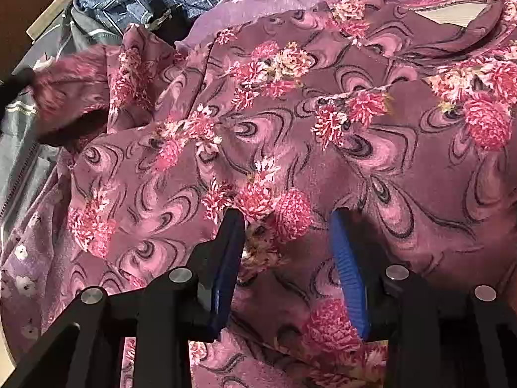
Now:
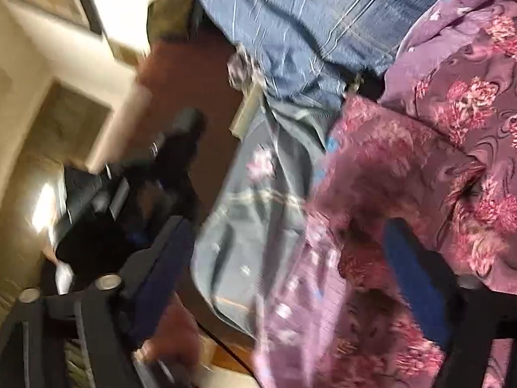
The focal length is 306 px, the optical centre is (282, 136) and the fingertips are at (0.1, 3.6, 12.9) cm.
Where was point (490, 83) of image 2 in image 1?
[307, 53]
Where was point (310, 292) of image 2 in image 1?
[48, 235]
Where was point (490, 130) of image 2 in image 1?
[287, 103]
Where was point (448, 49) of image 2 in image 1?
[275, 9]
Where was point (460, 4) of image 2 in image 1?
out of view
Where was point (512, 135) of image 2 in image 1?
[316, 118]
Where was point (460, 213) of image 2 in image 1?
[217, 190]
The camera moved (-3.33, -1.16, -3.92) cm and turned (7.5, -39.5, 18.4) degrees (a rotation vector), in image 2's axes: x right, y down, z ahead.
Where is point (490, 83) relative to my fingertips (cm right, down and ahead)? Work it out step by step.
Same point in image 1: (307, 53)
Lens distortion: too large to triangulate
Depth ≈ 18.1 cm
Right of the camera ≈ 14.9 cm
Down from the camera ≈ -3.8 cm
From the fingertips = (right, down, depth) − fingertips = (14.9, -3.8, 18.1) − (0.1, 3.6, 12.9) = (14.8, -7.4, 5.2) cm
If I closed now, would that point be between the fingertips? no
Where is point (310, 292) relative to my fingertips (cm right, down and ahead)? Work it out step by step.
Same point in image 1: (48, 235)
Lens distortion: too large to triangulate
Depth ≈ 32.8 cm
Right of the camera ≈ 3.3 cm
Down from the camera ≈ 18.5 cm
From the fingertips = (right, down, depth) − fingertips = (3.3, 18.5, 32.8) − (0.1, 3.6, 12.9) = (3.2, 14.9, 19.9) cm
If I closed now, would that point be between the fingertips? no
